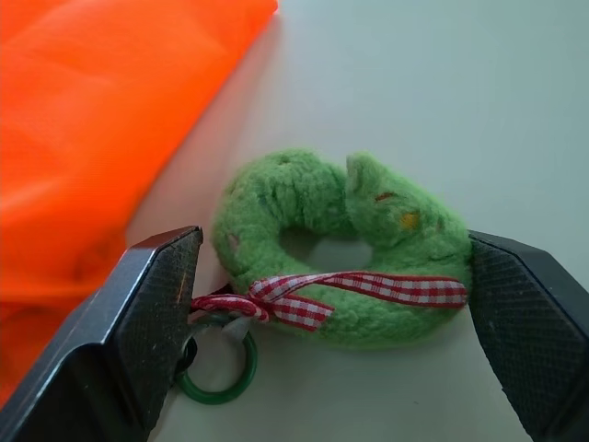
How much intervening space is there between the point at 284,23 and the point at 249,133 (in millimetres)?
67

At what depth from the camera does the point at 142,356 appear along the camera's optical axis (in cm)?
6.5

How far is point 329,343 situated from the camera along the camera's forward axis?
3.46 inches

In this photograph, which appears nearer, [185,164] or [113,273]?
[113,273]

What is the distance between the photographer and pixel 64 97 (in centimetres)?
11.0

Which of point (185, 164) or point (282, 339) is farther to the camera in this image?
point (185, 164)

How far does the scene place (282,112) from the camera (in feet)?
0.480

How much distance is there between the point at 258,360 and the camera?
10.4cm

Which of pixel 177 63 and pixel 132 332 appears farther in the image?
pixel 177 63

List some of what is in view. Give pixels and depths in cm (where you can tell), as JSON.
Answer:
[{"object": "small green ring", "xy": [221, 373]}, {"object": "red checked ribbon", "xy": [405, 290], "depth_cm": 8.5}, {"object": "fuzzy green pom", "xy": [340, 249], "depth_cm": 11.1}]

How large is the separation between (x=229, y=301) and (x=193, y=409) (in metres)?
0.033

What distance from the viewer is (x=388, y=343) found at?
0.285ft

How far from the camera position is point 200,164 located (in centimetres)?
13.7

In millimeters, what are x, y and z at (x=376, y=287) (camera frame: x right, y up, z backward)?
(20, -16, -85)

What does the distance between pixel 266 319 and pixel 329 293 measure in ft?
0.054

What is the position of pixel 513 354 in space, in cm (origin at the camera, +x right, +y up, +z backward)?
(4.5, -2.7, -7.4)

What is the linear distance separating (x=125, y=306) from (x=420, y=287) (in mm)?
63

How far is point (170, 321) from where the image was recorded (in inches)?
3.08
